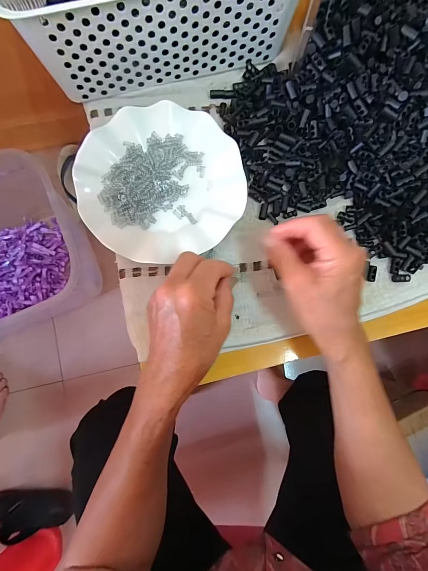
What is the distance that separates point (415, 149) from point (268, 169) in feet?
0.516

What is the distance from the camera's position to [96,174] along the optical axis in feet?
1.038

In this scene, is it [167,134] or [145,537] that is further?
[167,134]

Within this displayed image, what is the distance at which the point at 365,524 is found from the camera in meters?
0.274

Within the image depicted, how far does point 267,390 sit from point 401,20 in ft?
2.420

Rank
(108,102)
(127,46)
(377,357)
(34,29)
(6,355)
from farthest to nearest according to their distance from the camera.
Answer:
1. (377,357)
2. (6,355)
3. (108,102)
4. (127,46)
5. (34,29)

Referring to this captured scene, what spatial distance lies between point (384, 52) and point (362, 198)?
0.151 metres

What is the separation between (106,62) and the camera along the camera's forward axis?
0.297 metres

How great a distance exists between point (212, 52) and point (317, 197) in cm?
20.4

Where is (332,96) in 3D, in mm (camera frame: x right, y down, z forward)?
(127, -202, 300)

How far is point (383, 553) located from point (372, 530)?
19mm

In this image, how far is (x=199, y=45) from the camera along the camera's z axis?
0.306m

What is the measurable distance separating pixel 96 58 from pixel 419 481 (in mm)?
528

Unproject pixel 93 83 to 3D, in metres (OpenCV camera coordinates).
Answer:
(-0.135, -0.228, 0.316)

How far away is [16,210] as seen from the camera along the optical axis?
93.7cm

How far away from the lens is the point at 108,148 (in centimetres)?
32.2

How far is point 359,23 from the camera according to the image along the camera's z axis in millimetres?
278

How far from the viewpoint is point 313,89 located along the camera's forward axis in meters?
0.302

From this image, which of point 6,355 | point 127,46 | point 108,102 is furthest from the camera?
point 6,355

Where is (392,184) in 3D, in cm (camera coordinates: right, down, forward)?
(19.8, -11.2, 31.1)

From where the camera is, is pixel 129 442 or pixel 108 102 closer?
pixel 129 442

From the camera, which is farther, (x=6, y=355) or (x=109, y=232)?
(x=6, y=355)

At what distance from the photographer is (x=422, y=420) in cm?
57.4
